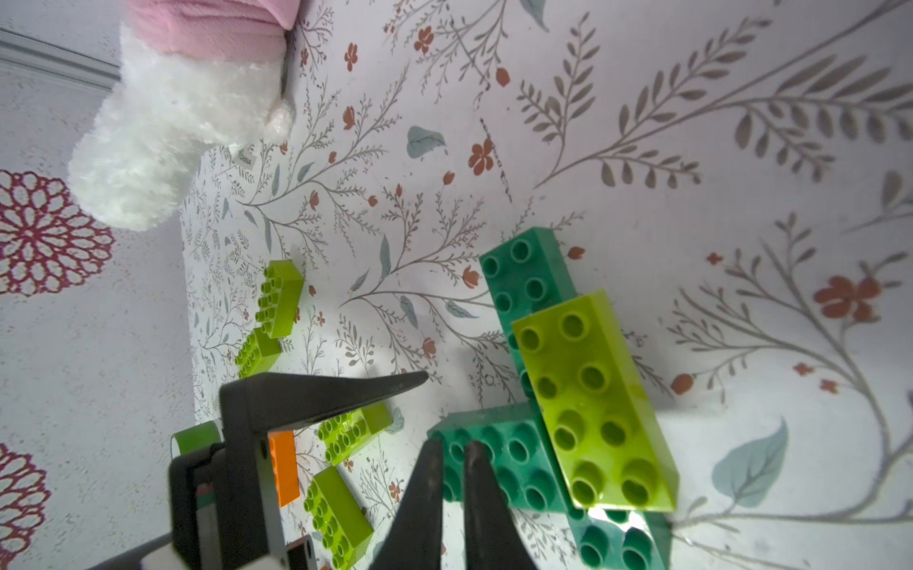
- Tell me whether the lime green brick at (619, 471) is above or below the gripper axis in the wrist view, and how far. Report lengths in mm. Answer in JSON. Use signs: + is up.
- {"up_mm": -7}
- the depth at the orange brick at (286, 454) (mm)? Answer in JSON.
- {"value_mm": 322}
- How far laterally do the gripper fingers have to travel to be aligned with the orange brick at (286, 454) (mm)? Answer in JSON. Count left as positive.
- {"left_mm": 170}
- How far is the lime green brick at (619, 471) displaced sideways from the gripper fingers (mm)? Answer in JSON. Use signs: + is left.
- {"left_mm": -51}
